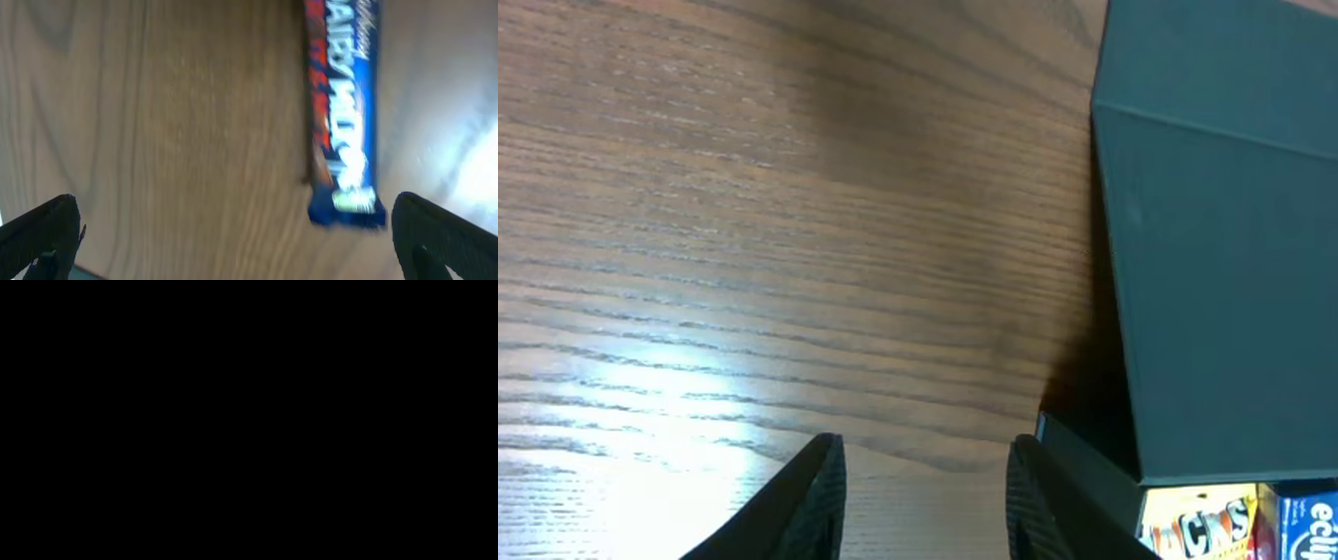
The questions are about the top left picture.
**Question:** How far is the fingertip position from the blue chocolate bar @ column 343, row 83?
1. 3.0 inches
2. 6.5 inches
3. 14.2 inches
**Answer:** 1. 3.0 inches

